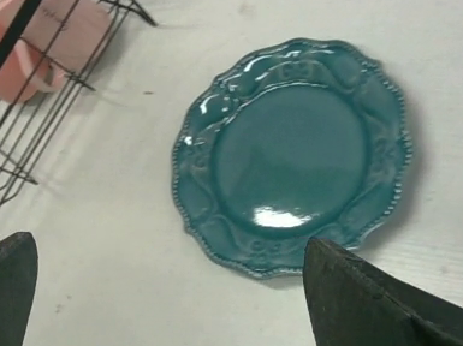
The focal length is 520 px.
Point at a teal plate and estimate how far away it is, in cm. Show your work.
Position in the image: (294, 145)
Edges: (177, 206), (404, 105)
Size in pixels = sqrt((404 - 177)^2 + (206 - 105)^2) = 248 px
Actual size: about 19.8 cm
Distance from the camera = focal length * actual size / size in pixels = 520 * 19.8 / 248 = 41.5 cm
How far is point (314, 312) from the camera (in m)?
0.136
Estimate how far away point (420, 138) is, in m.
0.391
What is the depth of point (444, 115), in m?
0.387
